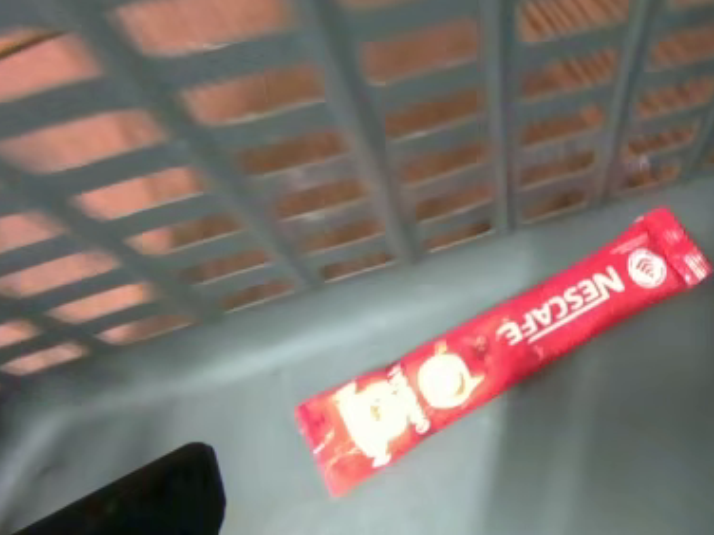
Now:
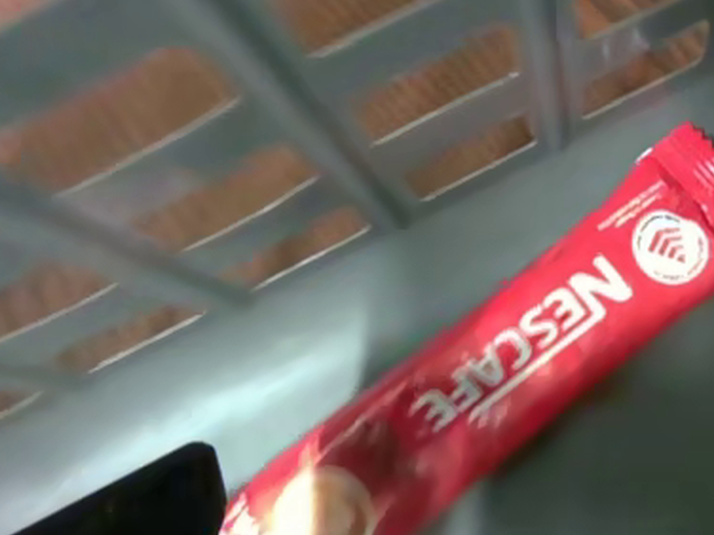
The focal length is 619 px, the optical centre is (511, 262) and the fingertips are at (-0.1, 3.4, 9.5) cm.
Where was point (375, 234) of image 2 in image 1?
[496, 235]
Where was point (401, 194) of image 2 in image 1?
[516, 216]
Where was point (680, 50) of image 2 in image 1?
[666, 170]
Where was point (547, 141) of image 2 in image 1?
[594, 202]
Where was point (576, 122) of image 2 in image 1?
[611, 194]
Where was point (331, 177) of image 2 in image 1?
[495, 200]
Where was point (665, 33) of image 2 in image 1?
[660, 161]
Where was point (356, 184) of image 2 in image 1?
[503, 204]
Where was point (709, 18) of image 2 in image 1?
[683, 158]
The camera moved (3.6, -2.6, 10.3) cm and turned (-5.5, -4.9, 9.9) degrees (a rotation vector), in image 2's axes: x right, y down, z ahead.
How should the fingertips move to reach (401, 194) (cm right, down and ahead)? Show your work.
Match in image 1: (516, 216)
Lens distortion: small
With the camera's turn undone = (516, 216) rotated by (5.5, 4.9, -9.9) degrees = (556, 151)
Parallax in x = 556 − 401 = 155 px
Pixels from centre = 556 − 511 = 45 px
Depth = (focal length × move right − pixels from centre × move ahead) / parallax = (619 × 3.6 − 45 × 10.3) / 155 = (2228.4 − 463.5) / 155 = 1764.9 / 155 = 11.4 cm
Right of the camera = (x − centre x) × depth / focal length = (401 − 511) × 11.4 / 619 = -2.0 cm
Down from the camera = (y − centre y) × depth / focal length = (194 − 262) × 11.4 / 619 = -1.3 cm
From the fingertips = (right, down, depth) − fingertips = (-2.0, -1.3, 11.4) − (-0.1, 3.4, 9.5) = (-1.9, -4.7, 1.9) cm
Would the fingertips close on that exact spot? no
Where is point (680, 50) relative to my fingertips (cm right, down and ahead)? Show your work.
Match in image 1: (666, 170)
Lens distortion: small
With the camera's turn undone = (666, 170) rotated by (5.5, 4.9, -9.9) degrees = (703, 74)
Parallax in y = 74 − 50 = 24 px
Pixels from centre = 74 − 262 = -188 px
Depth = (focal length × move down − pixels from centre × move ahead) / parallax = (619 × (-2.6) − (-188) × 10.3) / 24 = (-1609.4 − (-1936.4)) / 24 = 327 / 24 = 13.6 cm
Right of the camera = (x − centre x) × depth / focal length = (680 − 511) × 13.6 / 619 = 3.7 cm
Down from the camera = (y − centre y) × depth / focal length = (50 − 262) × 13.6 / 619 = -4.7 cm
From the fingertips = (right, down, depth) − fingertips = (3.7, -4.7, 13.6) − (-0.1, 3.4, 9.5) = (3.8, -8.1, 4.1) cm
Would the fingertips close on that exact spot? no
